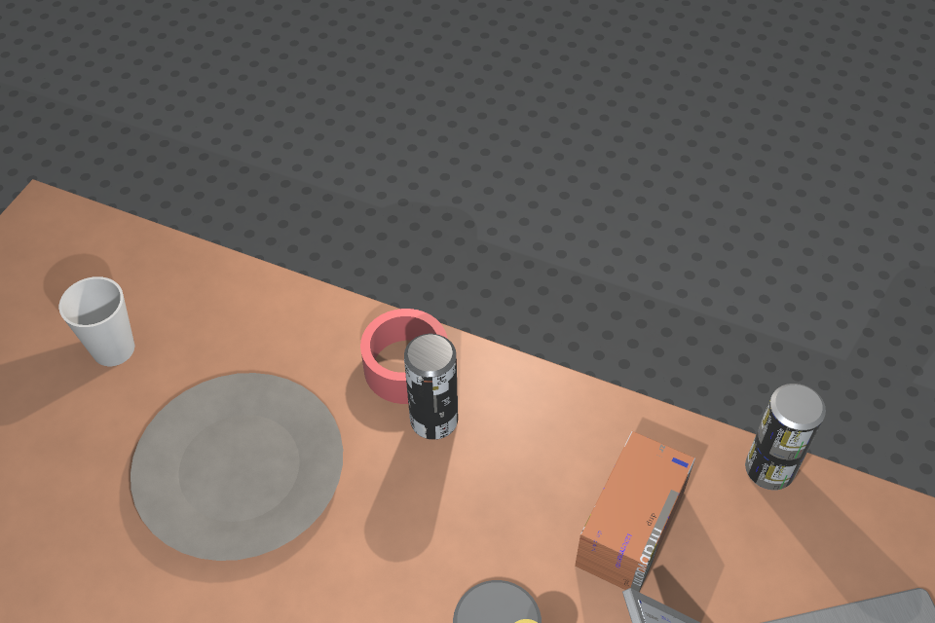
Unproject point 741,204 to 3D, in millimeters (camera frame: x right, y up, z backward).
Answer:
(647, 252, -2599)

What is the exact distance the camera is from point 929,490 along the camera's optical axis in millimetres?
2156

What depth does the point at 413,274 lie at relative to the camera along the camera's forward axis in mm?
2481

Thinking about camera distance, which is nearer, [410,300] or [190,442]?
[190,442]

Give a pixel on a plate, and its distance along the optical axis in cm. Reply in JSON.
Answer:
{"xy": [237, 466], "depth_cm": 118.1}

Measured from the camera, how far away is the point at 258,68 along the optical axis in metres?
2.892

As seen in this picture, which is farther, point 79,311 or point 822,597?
point 79,311

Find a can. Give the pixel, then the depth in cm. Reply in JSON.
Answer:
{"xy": [431, 385], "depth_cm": 111.1}

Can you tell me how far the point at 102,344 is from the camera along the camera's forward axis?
121.8 cm

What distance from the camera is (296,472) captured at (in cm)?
117.6

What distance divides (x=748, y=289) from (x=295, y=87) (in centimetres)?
126.0

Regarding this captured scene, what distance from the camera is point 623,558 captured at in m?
1.048

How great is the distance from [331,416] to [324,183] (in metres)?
1.517

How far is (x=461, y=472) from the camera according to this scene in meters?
1.180

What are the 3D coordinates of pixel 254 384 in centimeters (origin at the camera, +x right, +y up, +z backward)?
(-23.8, -8.1, -123.2)

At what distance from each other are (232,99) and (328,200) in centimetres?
44.1

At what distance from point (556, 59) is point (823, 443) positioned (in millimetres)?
1252

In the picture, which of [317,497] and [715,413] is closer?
[317,497]

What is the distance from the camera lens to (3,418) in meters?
1.224
